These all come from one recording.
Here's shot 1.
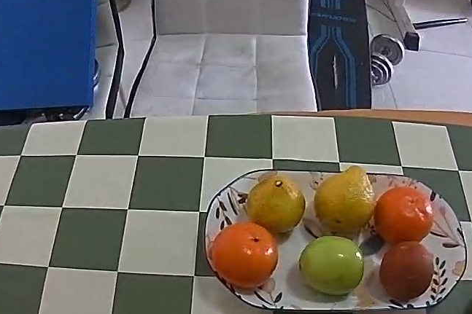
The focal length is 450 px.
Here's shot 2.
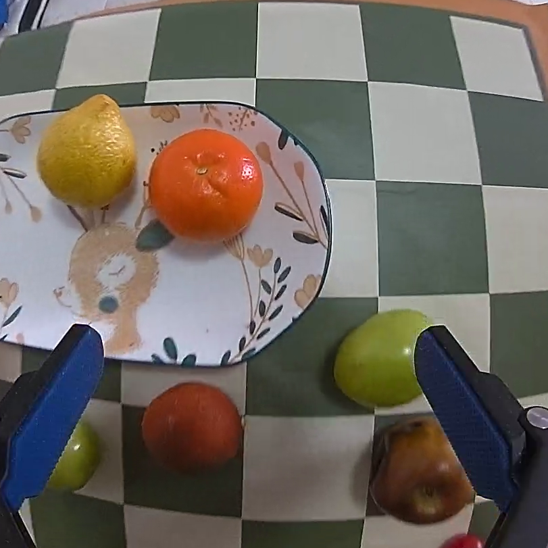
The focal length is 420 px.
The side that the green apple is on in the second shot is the right.
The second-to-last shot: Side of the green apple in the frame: right.
